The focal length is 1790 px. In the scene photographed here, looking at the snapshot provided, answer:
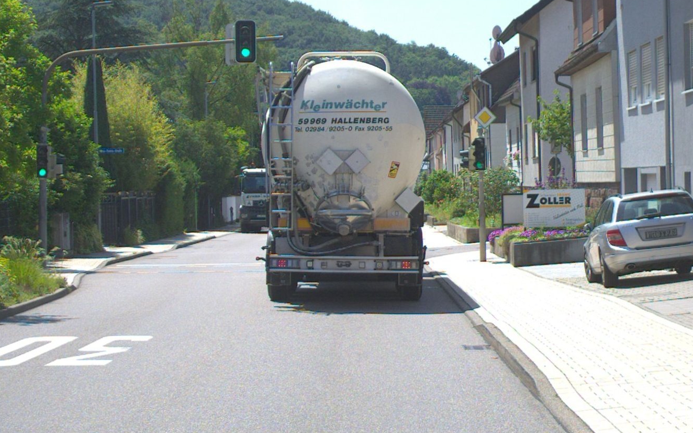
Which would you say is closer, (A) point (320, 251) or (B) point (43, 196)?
(A) point (320, 251)

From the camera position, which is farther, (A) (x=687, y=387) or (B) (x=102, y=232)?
(B) (x=102, y=232)

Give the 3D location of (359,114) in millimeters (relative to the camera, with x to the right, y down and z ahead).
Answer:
(193, -1506, 26631)

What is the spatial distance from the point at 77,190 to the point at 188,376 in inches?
1411

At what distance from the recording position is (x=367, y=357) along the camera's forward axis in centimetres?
1877

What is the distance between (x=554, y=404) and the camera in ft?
46.9

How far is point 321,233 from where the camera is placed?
27.2 metres

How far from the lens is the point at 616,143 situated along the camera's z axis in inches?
1801

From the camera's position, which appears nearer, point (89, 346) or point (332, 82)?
point (89, 346)

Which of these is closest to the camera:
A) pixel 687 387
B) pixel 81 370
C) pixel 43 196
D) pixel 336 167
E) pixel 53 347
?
pixel 687 387

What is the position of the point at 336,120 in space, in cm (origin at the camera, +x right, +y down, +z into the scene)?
(-15, -142, 2663)

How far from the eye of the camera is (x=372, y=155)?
87.8 ft

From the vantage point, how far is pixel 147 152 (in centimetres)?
6925

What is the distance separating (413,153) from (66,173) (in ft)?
66.3

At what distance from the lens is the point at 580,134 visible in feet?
176

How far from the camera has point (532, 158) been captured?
72.1m

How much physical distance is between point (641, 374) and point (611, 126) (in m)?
31.4

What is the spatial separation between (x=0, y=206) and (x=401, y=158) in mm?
19630

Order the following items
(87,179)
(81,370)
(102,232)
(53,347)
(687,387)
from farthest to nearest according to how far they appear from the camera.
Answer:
1. (102,232)
2. (87,179)
3. (53,347)
4. (81,370)
5. (687,387)

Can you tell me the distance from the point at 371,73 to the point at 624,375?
40.4 ft

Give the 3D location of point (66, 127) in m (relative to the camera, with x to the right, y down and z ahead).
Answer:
(-8.16, -2.58, 52.57)

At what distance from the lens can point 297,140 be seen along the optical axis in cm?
2649

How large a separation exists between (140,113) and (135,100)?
60 cm
